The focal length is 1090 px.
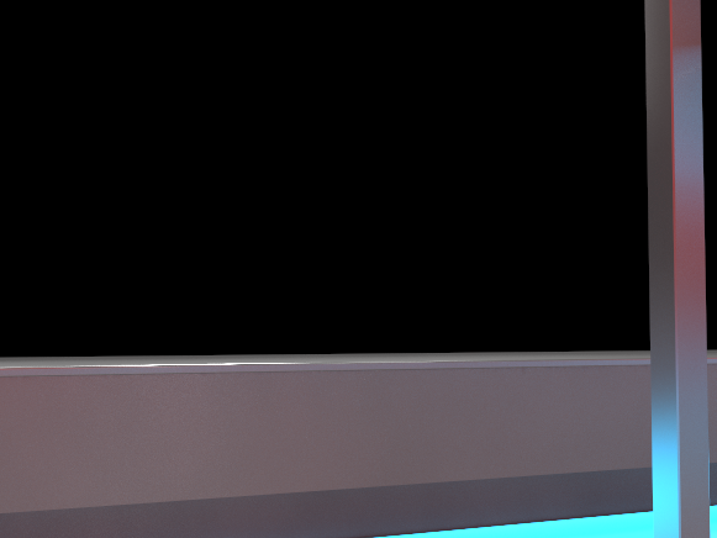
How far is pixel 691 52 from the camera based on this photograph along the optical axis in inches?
26.7

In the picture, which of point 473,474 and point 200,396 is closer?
point 200,396

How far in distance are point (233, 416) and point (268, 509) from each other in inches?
10.7

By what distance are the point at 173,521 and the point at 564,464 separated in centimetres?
52

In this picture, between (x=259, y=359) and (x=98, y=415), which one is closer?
(x=98, y=415)

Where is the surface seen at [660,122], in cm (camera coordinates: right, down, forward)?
(19, -9, 68)

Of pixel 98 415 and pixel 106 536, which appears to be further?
pixel 106 536

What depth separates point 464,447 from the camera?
1397mm

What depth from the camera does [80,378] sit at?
1198 mm

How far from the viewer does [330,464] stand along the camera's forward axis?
4.32 ft

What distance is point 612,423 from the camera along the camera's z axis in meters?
1.50

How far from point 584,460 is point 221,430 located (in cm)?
52

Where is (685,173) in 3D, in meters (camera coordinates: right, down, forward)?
(0.20, -0.06, 0.67)

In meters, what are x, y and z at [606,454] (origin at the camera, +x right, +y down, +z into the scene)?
(0.34, 0.26, 1.49)

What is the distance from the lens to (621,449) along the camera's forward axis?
4.93 feet

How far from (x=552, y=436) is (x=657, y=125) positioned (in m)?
0.84

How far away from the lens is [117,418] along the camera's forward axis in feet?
3.98

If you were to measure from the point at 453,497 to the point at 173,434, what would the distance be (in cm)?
54

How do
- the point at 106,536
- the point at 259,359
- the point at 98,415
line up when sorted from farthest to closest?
the point at 259,359
the point at 106,536
the point at 98,415

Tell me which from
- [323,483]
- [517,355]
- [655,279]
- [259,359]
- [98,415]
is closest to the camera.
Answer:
[655,279]

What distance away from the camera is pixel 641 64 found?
2.58 meters

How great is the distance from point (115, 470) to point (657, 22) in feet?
2.59

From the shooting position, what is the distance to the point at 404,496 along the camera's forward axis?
1.58 m
